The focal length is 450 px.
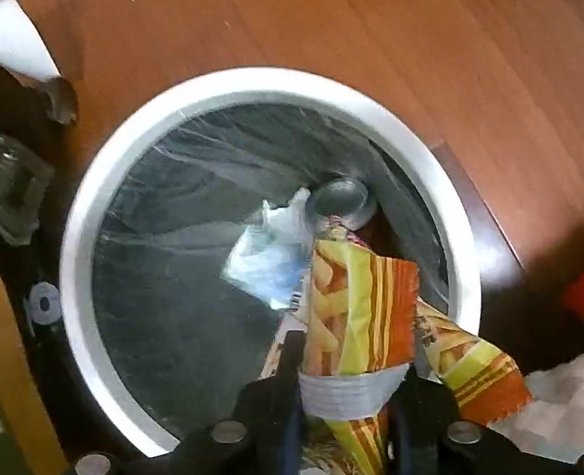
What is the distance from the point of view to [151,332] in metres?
0.318

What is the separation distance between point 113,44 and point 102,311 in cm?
47.7

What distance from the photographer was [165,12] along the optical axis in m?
0.564

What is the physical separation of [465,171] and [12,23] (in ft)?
1.875

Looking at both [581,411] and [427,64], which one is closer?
[581,411]

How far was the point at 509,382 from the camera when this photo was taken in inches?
4.42

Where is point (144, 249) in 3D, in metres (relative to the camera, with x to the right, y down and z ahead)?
(-0.108, 0.009, 0.313)

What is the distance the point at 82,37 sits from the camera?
1.984 ft

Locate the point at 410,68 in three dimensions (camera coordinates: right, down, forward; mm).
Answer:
(133, -196, 478)

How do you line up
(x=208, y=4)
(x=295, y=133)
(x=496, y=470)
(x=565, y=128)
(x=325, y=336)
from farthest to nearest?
(x=208, y=4), (x=565, y=128), (x=295, y=133), (x=325, y=336), (x=496, y=470)

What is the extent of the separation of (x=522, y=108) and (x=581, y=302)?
0.798ft

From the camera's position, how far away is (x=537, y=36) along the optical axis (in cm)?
43.5

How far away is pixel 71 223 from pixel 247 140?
12.7 cm

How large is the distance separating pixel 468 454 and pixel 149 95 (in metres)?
0.593

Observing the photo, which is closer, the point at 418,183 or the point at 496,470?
the point at 496,470

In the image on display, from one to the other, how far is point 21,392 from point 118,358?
0.344 feet

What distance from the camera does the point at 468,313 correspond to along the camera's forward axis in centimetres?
20.6

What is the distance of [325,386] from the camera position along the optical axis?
0.089 metres

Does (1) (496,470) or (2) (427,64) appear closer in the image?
(1) (496,470)

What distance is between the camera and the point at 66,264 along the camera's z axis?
259 mm

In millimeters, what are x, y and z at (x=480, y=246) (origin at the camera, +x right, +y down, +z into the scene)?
(204, 10, 458)

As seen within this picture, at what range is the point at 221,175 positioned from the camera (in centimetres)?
32.5

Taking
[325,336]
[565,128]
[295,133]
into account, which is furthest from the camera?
[565,128]
